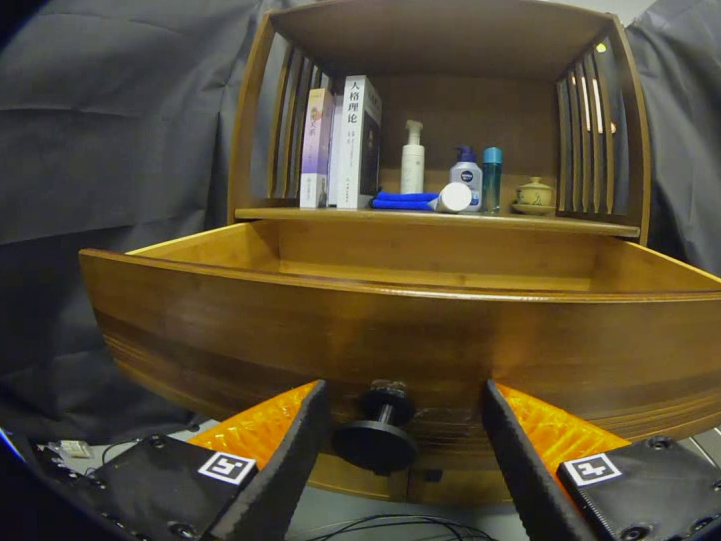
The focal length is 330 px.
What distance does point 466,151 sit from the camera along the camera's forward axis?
0.55 metres

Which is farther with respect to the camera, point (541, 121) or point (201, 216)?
point (201, 216)

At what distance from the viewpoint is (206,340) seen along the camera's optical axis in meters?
0.17

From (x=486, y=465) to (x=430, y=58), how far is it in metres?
0.74

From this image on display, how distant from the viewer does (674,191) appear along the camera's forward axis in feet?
2.25

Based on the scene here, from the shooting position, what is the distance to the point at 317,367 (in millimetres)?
156

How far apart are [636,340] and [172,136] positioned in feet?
3.62

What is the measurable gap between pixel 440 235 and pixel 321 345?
33.1cm

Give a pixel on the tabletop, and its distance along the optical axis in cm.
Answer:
(438, 220), 35.9 cm

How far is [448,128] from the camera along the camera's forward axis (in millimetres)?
637

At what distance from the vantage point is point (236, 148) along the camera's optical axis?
1.330ft

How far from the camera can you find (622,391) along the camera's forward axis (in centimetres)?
12.0

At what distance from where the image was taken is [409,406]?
0.14 meters

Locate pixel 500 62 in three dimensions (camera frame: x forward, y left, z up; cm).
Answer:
(49.7, -26.6, 49.4)

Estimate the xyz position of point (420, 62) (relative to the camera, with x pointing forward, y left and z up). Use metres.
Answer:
(0.554, -0.106, 0.506)

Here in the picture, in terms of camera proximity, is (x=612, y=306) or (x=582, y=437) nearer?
(x=582, y=437)

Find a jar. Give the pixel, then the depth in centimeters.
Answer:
(533, 195), 54.0 centimeters

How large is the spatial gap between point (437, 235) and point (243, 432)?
392mm

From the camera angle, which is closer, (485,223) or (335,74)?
(485,223)
